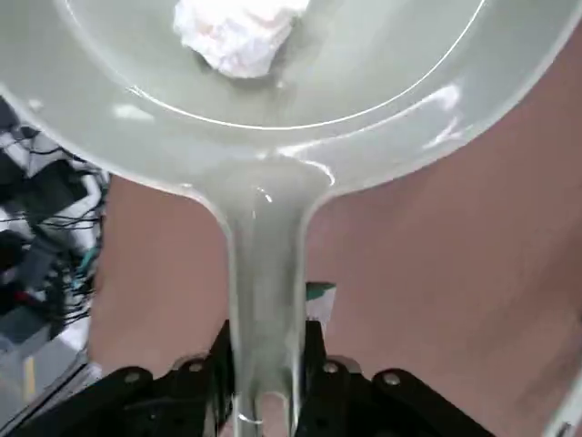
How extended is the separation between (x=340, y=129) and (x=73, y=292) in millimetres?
874

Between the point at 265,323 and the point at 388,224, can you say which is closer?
the point at 265,323

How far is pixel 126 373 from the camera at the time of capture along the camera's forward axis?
10.3cm

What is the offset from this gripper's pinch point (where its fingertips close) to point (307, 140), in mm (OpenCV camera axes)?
(15, -89, 6)

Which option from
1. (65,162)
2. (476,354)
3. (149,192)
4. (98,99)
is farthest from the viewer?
(65,162)

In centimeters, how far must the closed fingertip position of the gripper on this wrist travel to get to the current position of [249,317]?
2.8

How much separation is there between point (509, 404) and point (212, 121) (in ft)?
2.028

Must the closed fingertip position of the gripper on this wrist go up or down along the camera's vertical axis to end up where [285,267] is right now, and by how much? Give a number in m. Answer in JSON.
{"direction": "up", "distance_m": 0.034}

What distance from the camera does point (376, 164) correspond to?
0.452ft

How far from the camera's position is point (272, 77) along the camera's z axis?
16.7cm

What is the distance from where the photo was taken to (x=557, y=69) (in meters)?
0.343

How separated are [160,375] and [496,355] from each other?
760mm

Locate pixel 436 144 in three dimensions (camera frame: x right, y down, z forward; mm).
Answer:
(53, -29, 130)

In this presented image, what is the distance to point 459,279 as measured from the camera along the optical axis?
0.477m

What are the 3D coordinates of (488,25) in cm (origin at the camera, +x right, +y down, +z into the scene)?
(7.7, -7.8, 13.7)

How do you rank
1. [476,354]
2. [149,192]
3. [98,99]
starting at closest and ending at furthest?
[98,99] < [476,354] < [149,192]

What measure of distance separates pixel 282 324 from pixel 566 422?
473 mm

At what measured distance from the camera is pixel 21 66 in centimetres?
12.8

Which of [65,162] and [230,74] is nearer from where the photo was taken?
[230,74]

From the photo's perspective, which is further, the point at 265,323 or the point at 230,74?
the point at 230,74

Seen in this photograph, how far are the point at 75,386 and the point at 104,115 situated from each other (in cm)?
108.2

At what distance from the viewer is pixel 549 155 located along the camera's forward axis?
1.231ft

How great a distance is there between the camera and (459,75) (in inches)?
5.57

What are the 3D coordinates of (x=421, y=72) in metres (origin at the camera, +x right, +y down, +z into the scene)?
(0.056, -0.065, 0.152)

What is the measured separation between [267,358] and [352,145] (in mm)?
94

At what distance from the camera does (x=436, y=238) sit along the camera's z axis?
465mm

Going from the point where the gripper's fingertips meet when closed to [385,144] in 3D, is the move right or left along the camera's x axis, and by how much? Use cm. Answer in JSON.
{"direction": "right", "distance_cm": 4.6}
